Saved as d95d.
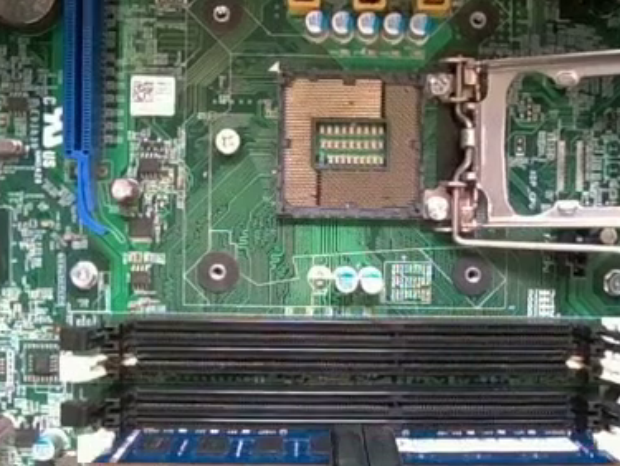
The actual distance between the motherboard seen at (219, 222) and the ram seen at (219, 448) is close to 64 mm.
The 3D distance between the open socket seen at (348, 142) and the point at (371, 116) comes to 10 mm.
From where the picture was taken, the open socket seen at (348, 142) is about 192 mm away.
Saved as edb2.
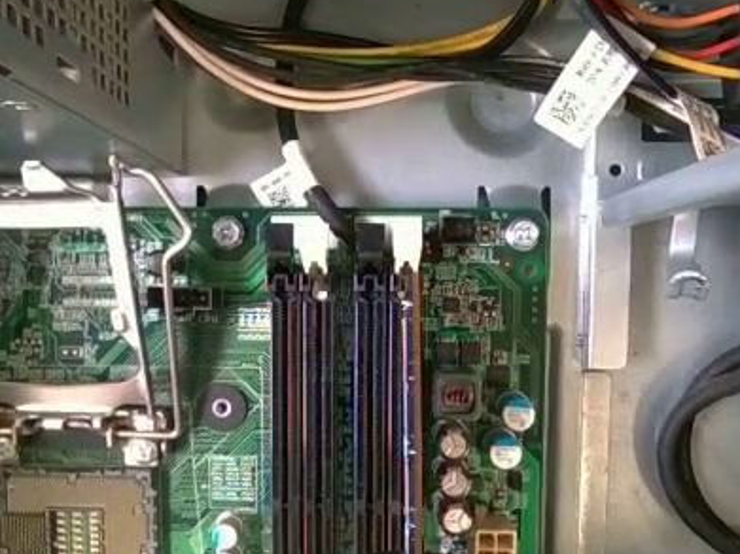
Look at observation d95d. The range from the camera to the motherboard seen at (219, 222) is 193 mm.
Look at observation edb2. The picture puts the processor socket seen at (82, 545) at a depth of 185 mm.
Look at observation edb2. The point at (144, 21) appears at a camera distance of 167 mm.
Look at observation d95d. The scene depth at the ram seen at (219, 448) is 177 mm.
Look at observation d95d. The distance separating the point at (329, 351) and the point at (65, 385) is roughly 79 mm.
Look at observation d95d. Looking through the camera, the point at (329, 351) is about 188 mm away.
